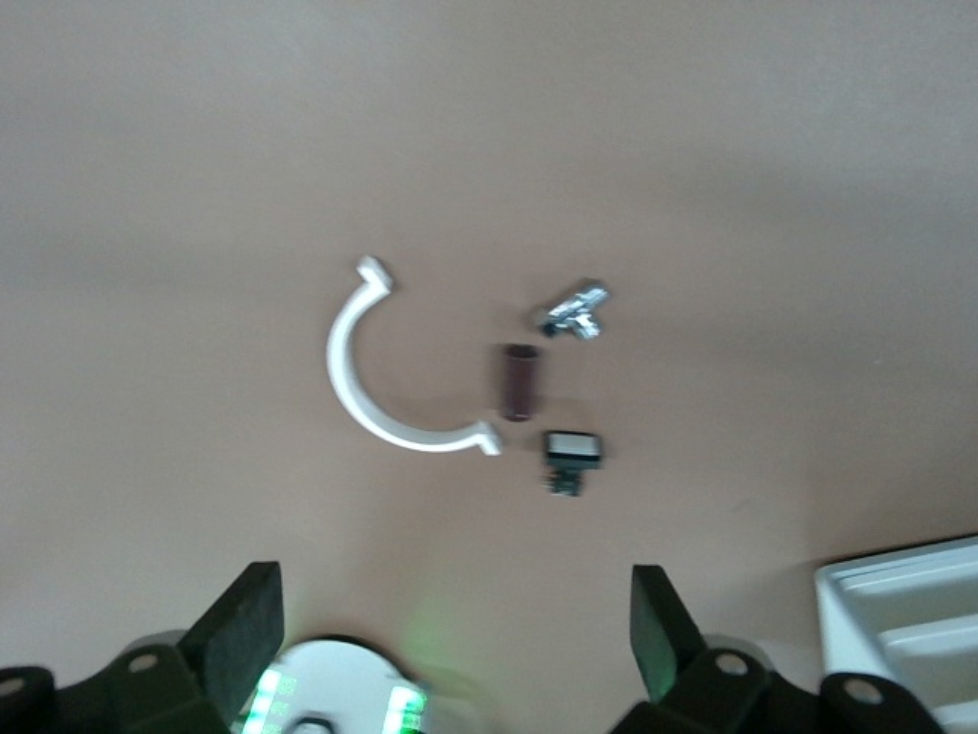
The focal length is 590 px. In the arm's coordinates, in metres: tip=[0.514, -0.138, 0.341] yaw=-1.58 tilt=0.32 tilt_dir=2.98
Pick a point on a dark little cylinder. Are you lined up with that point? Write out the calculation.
Dark little cylinder: pixel (521, 358)
Where the gripper would land: (500, 282)
Offset right in the picture ≈ 0.017 m
Offset up in the picture ≈ -0.058 m
Picture right, in the arm's axes = (cos(yaw), sin(yaw)) = (cos(-1.58), sin(-1.58)) = (-0.009, -1.000)
Picture up, in the arm's axes = (-sin(yaw), cos(yaw)) = (1.000, -0.009)
Move = offset right * picture right + offset up * picture up = 0.017 * (-0.009, -1.000) + (-0.058) * (1.000, -0.009) = (-0.058, -0.016) m
New position = tip + move = (0.514, -0.138) + (-0.058, -0.016) = (0.456, -0.154) m
Length of the move = sqrt((-0.058)^2 + (-0.016)^2) = 0.060 m
Lined up (within 0.02 m)? 0.060 >= 0.02, so no
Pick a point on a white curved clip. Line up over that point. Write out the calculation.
White curved clip: pixel (480, 435)
Where the gripper would land: (500, 282)
Offset right in the picture ≈ -0.020 m
Offset up in the picture ≈ -0.134 m
Picture right, in the arm's axes = (cos(yaw), sin(yaw)) = (cos(-1.58), sin(-1.58)) = (-0.009, -1.000)
Picture up, in the arm's axes = (-sin(yaw), cos(yaw)) = (1.000, -0.009)
Move = offset right * picture right + offset up * picture up = -0.020 * (-0.009, -1.000) + (-0.134) * (1.000, -0.009) = (-0.134, 0.021) m
New position = tip + move = (0.514, -0.138) + (-0.134, 0.021) = (0.380, -0.117) m
Length of the move = sqrt((-0.134)^2 + 0.021^2) = 0.136 m
Lined up to begin with (within 0.02 m)? 0.136 >= 0.02, so no
